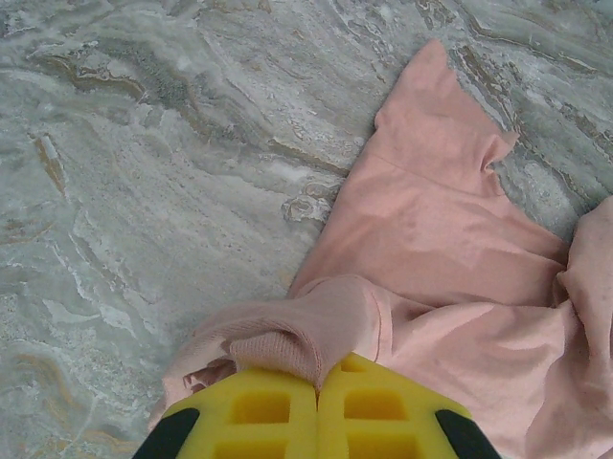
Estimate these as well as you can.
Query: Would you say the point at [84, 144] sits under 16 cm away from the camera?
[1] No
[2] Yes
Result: 1
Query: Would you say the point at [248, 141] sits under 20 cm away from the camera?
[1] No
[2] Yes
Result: 1
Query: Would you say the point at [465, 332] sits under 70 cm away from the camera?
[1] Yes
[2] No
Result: 1
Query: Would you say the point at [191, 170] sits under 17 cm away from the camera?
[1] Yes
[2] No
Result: 2
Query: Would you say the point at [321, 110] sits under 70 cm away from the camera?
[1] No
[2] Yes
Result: 2
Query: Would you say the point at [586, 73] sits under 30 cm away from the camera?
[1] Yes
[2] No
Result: 2
